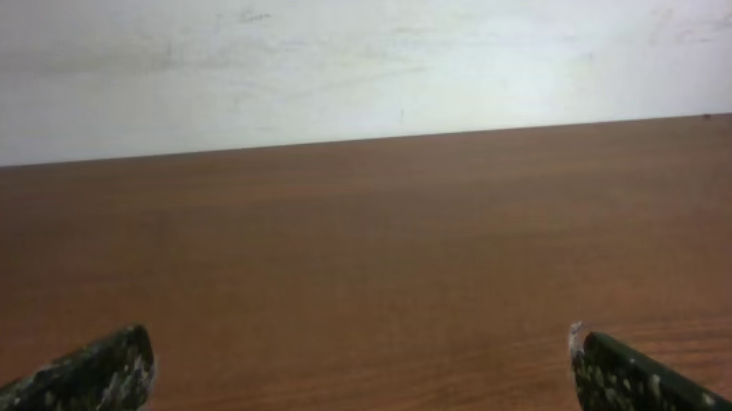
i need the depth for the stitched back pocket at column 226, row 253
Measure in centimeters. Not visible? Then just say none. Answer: none
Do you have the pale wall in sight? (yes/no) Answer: yes
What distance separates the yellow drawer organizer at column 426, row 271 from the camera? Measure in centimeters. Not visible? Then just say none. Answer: none
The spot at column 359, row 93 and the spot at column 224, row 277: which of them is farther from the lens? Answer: the spot at column 359, row 93
